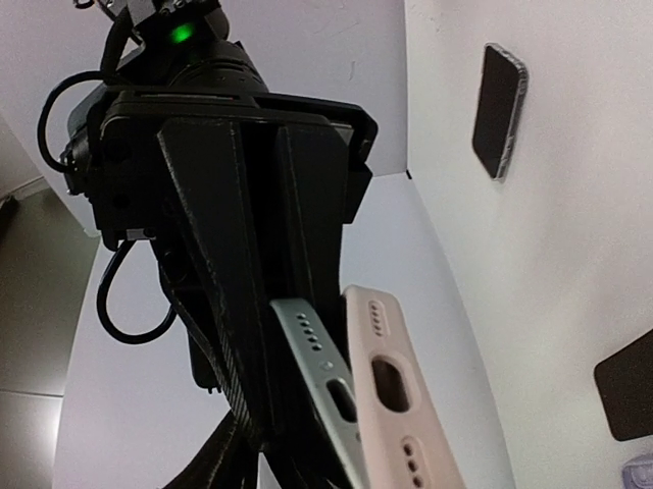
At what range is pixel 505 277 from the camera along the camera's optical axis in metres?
0.402

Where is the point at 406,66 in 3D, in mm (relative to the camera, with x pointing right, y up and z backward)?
(190, 364, -656)

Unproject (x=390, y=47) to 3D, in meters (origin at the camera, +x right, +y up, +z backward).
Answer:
(0.150, 0.390, -0.623)

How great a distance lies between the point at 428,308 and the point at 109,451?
2.327 ft

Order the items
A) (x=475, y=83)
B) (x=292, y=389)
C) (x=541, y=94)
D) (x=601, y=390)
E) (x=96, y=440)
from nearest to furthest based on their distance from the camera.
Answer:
(x=292, y=389)
(x=601, y=390)
(x=541, y=94)
(x=475, y=83)
(x=96, y=440)

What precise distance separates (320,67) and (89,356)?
0.849m

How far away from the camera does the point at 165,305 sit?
732 millimetres

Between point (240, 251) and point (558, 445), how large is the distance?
1.371 feet

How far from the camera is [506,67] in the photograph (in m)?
0.277

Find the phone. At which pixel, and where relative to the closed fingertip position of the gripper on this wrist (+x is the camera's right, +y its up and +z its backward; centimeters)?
[311,346], offset (-0.1, 3.3, 3.3)

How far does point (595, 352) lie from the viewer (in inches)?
8.73

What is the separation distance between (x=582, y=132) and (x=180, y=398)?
0.724m

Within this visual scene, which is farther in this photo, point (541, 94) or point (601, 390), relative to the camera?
point (541, 94)

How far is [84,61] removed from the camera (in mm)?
550

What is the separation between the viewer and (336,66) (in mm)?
658

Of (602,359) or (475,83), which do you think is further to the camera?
(475,83)

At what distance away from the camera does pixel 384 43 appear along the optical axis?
0.617 m

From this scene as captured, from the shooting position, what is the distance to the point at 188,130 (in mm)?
79
